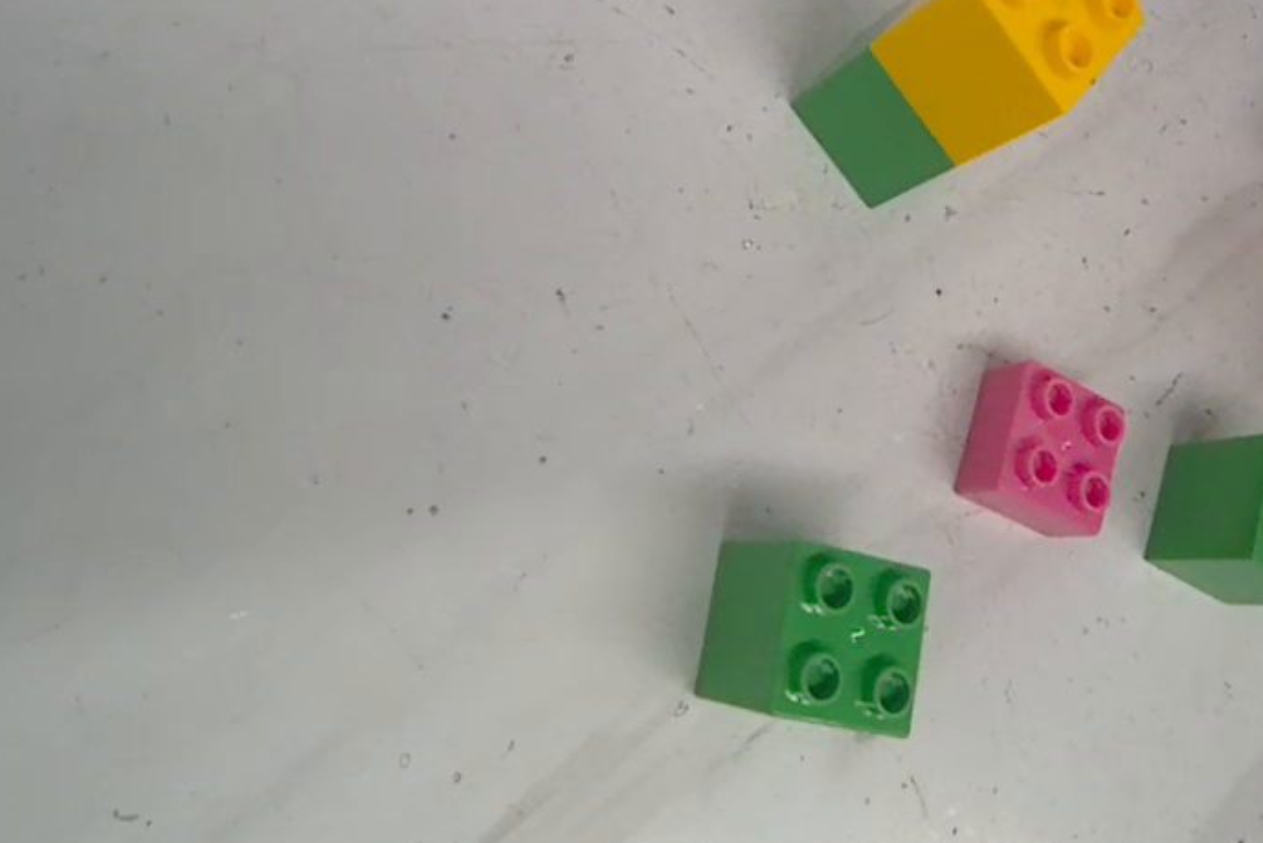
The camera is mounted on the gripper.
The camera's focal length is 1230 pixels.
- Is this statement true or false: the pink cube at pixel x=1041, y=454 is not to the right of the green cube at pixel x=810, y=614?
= false
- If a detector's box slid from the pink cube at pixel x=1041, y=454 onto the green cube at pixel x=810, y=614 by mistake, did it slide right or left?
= left
